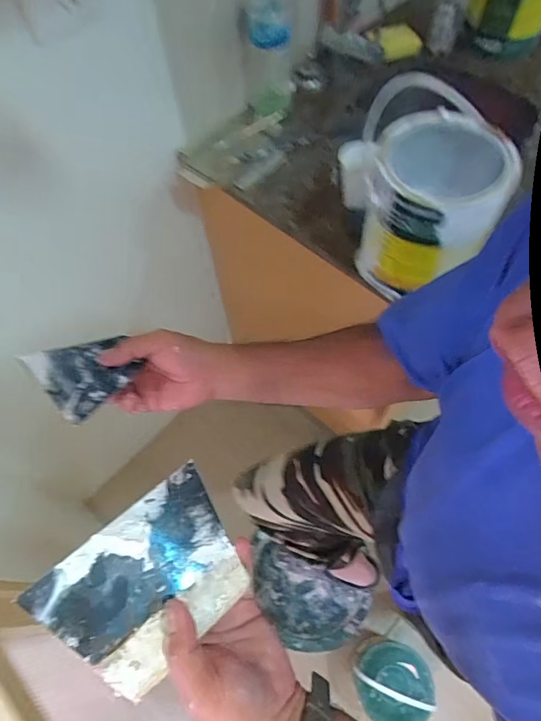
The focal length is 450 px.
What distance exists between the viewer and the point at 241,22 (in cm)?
78.8

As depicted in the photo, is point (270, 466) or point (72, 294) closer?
point (270, 466)

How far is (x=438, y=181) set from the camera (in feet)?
2.034

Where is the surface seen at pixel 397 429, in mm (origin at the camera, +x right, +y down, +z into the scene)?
(182, 99, 645)

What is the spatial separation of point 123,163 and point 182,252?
215mm

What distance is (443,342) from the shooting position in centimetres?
41.0

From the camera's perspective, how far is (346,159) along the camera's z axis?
2.481 feet

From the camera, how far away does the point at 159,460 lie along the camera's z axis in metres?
1.330

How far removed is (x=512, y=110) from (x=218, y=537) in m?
1.194

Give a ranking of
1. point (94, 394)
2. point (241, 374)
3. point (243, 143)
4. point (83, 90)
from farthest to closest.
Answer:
point (243, 143) → point (83, 90) → point (241, 374) → point (94, 394)

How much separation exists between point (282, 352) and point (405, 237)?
247mm

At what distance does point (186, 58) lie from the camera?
826 mm

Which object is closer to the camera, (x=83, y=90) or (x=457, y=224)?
(x=457, y=224)

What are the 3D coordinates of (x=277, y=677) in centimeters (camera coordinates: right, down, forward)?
(0.5, 22.3, 31.6)

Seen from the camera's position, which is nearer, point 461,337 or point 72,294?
point 461,337

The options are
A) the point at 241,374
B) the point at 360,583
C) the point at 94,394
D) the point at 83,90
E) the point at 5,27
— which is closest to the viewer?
the point at 94,394

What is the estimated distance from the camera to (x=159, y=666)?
0.299m

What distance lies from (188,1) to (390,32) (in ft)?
1.654

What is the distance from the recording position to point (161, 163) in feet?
3.256

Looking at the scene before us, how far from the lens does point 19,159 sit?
2.500 feet

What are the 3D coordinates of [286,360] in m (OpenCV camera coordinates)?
(0.016, 0.000, 0.446)

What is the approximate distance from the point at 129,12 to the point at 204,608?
2.649ft

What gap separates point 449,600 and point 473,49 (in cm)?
116.3
